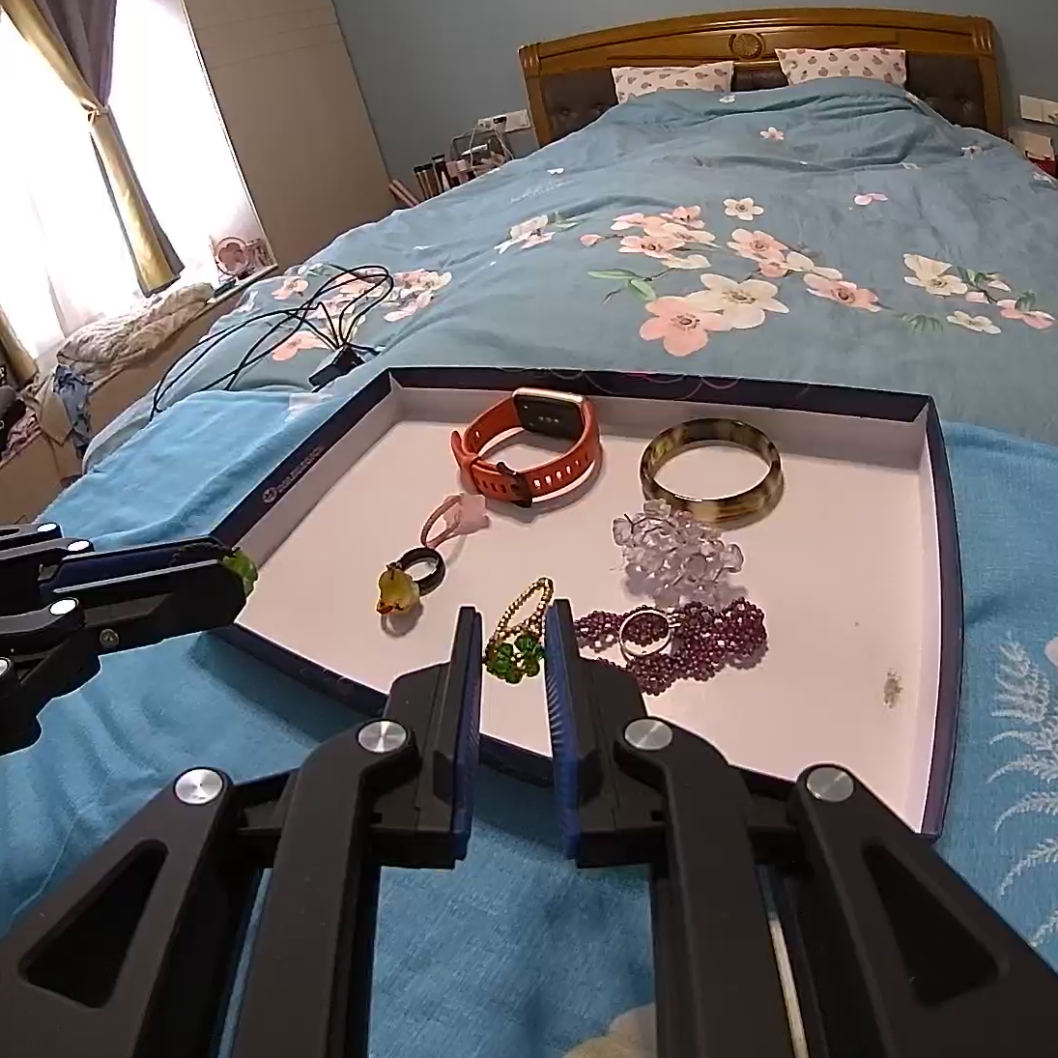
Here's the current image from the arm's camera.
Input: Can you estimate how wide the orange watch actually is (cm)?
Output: Approx. 6.6 centimetres
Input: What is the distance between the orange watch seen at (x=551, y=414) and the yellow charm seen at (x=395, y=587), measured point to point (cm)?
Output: Approx. 11.7 centimetres
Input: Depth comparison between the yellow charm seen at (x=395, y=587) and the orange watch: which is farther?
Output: The orange watch
